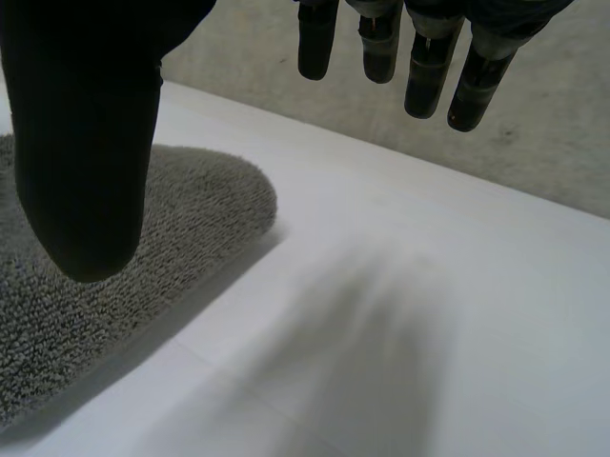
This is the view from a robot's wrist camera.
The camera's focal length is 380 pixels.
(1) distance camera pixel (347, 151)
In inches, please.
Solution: Approx. 23.8 inches
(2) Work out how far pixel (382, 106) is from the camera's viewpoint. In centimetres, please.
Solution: Approx. 65.0 centimetres
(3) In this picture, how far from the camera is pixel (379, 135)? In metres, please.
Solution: Approx. 0.671 metres
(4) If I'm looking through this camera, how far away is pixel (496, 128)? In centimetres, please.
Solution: Approx. 57.1 centimetres
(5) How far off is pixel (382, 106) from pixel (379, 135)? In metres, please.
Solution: Approx. 0.051 metres
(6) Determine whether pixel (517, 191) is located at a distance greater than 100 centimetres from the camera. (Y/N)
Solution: N
